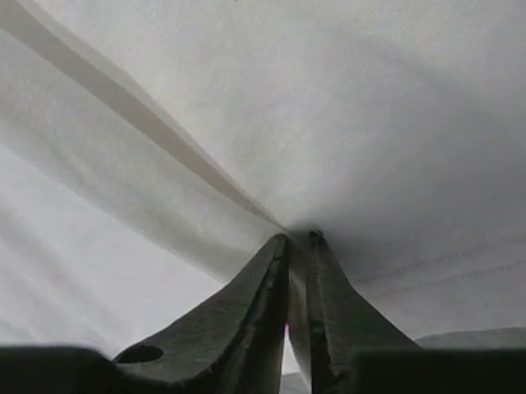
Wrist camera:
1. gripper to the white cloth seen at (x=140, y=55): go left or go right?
left
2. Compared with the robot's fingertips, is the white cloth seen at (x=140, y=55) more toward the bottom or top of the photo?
top
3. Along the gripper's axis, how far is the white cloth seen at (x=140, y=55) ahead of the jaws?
0.8 in
